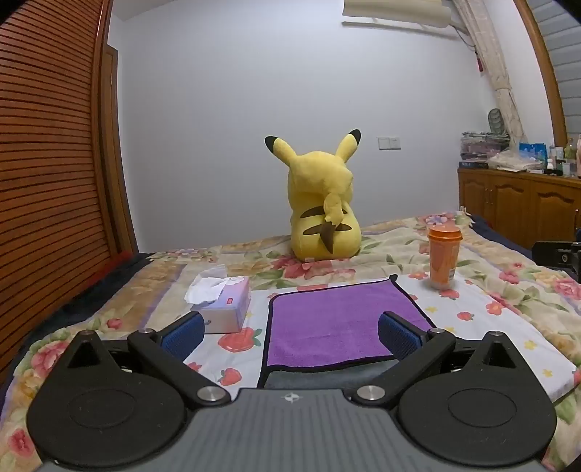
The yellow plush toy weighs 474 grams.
Give the depth of the point at (337, 323) relative to the camera. Give it in m.
roughly 0.48 m
quick q: pixel (156, 195) under 1 m from the cam? Return a boolean.
false
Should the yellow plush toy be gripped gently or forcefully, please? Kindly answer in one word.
Gently
what is distance of pixel (387, 76) to the camera
Give it in m.
roughly 1.60 m
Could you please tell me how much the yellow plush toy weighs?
The yellow plush toy weighs 474 grams.
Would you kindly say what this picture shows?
It shows a robot gripper's view of a room where a yellow plush toy, a purple mat and a few small items rest on a floral-patterned cover.
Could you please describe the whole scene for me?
A yellow plush toy with black-tipped ears sits with its back to the camera on a surface covered in floral fabric, with a purple mat, a tissue pack and an orange container nearby. Behind it is a pale wall, with brown slatted shutters on the left and a wooden cabinet holding various items on the right. Two dark gripper fingers reach in from the bottom of the view.
Guess how far pixel (510, 349) is from the lens. Give it in m.
roughly 0.07 m
